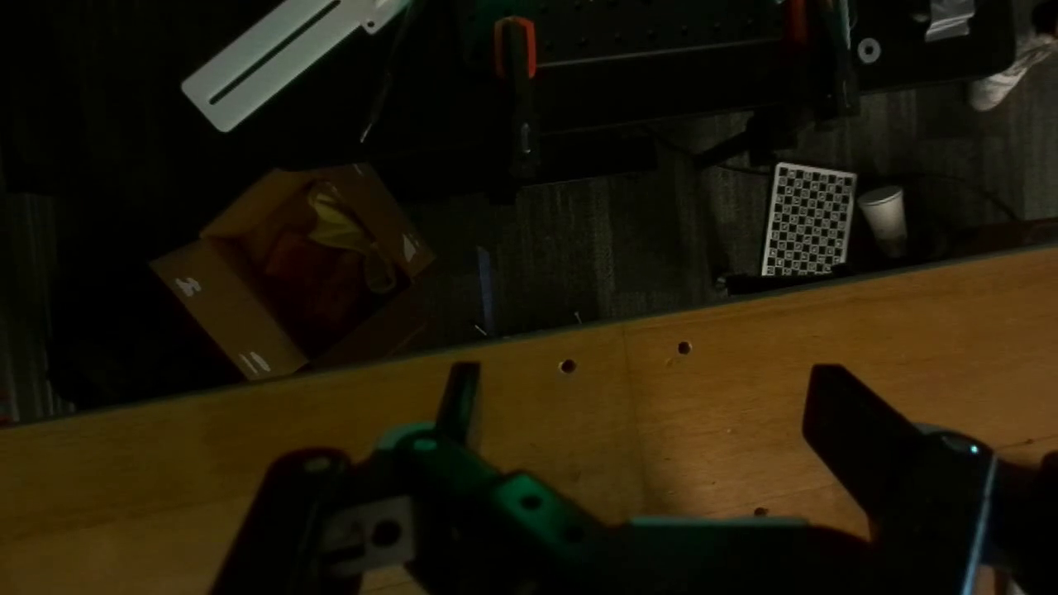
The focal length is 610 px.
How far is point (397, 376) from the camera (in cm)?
38.8
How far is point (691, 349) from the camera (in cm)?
41.7
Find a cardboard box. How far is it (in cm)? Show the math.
Location: (211, 271)
Edges: (221, 347), (400, 210)
Size in the image = sqrt((400 - 221)**2 + (347 - 210)**2) = 225 px
Physical size ~ 39.9 cm
Depth = focal length * physical size / size in the image = 610 * 39.9 / 225 = 108.2 cm
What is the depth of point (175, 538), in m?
0.37
